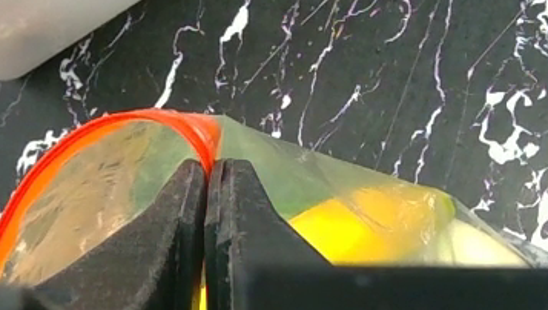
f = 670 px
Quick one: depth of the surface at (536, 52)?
About 36.1 cm
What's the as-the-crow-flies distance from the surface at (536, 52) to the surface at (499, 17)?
About 2.9 cm
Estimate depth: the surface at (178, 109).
About 45.2 cm
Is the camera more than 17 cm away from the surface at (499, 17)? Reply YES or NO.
YES
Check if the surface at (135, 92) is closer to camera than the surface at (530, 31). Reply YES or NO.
NO
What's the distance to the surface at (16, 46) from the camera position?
About 46.6 cm
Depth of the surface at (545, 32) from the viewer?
About 36.1 cm
